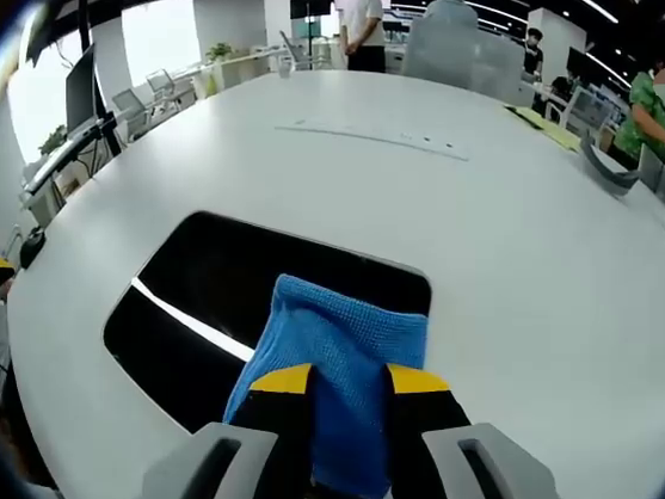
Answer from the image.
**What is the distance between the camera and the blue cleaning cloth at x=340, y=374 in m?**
0.104

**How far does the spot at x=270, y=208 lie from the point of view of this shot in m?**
0.227

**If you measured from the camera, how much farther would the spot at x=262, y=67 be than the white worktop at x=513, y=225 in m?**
2.950

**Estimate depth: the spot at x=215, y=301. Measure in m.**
0.158

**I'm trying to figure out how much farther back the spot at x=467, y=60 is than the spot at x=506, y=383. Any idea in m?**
0.499

